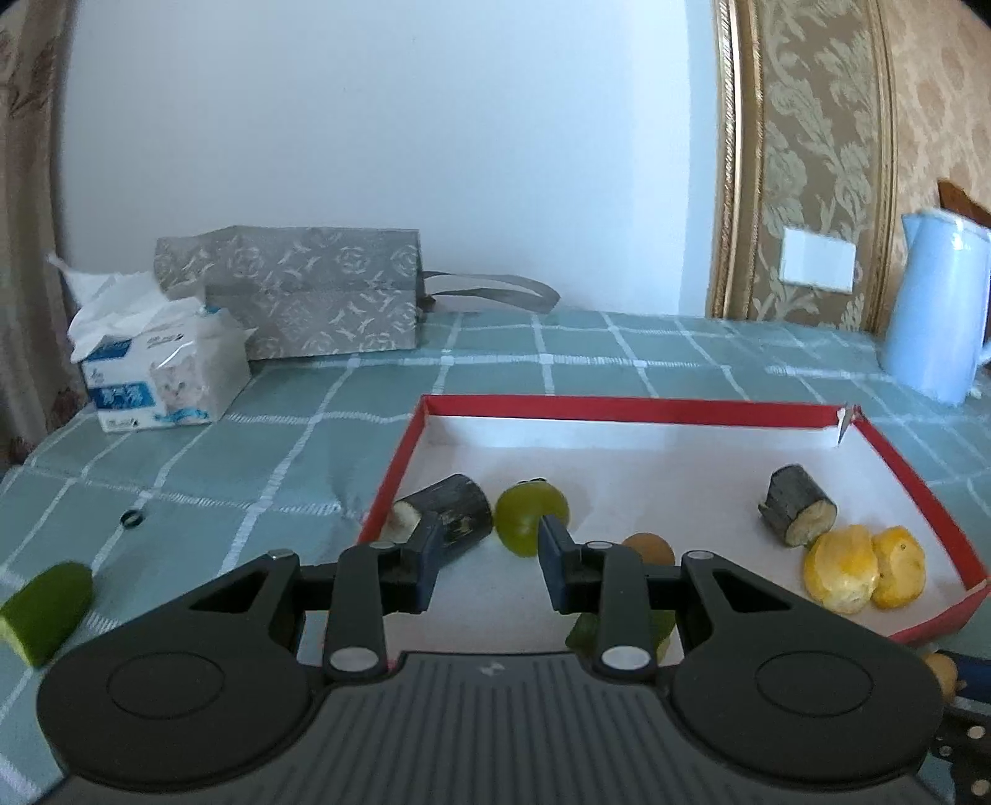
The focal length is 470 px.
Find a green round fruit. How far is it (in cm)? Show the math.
Pixel: (521, 507)
Opposite edges: (502, 540), (556, 489)
Size in the image = √((556 − 502)² + (540 − 489)²) = 74 px
Physical size ≈ 3.4 cm
Depth = focal length × physical size ÷ size in the image = 470 × 3.4 ÷ 74 = 21.6 cm
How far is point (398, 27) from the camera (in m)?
0.52
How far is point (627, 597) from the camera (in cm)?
7.8
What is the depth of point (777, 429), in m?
0.28
